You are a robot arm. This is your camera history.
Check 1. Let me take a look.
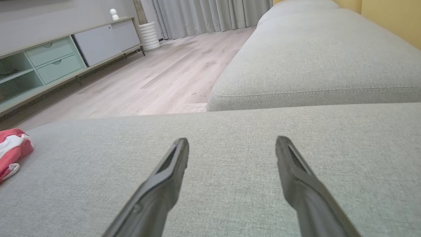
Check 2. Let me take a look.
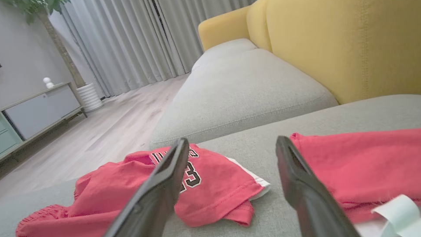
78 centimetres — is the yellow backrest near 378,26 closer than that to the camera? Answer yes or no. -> Yes.
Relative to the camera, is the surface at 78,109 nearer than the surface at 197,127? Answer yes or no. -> No.
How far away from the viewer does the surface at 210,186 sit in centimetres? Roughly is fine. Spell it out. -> Twenty-three centimetres.
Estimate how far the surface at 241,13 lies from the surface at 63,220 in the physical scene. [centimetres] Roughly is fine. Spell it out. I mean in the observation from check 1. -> Three hundred sixty-five centimetres.
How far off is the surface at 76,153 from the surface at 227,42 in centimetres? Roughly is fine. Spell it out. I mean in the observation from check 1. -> Two hundred sixty-two centimetres.
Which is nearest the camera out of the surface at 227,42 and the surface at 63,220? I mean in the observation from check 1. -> The surface at 63,220.
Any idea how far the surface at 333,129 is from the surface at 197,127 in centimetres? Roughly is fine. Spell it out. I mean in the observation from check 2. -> Thirty-six centimetres.
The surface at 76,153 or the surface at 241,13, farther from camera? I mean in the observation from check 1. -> The surface at 241,13.
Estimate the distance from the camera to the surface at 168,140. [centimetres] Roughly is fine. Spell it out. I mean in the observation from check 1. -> Thirty-one centimetres.
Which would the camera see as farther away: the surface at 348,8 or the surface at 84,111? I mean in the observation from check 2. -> The surface at 84,111.
